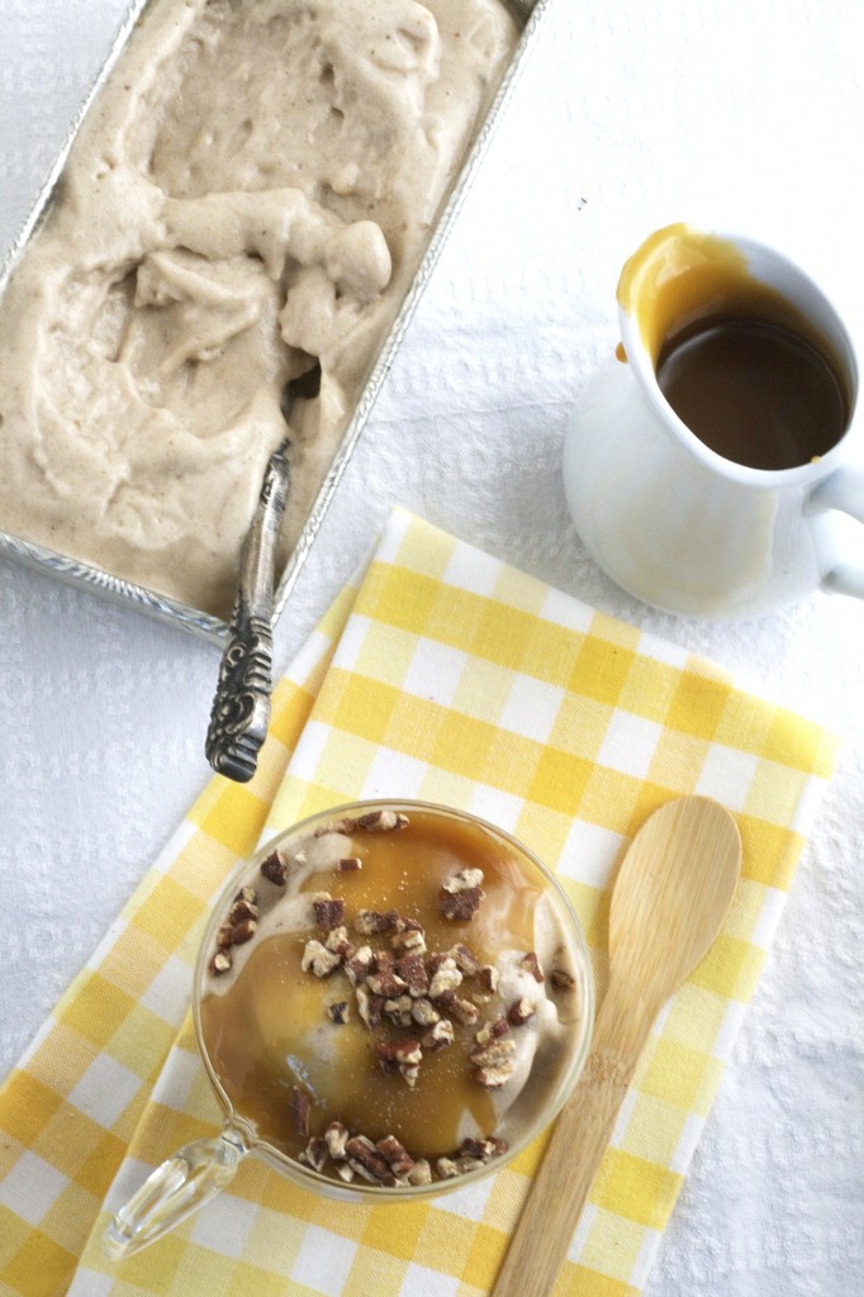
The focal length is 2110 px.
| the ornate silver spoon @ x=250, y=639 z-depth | 645 mm |
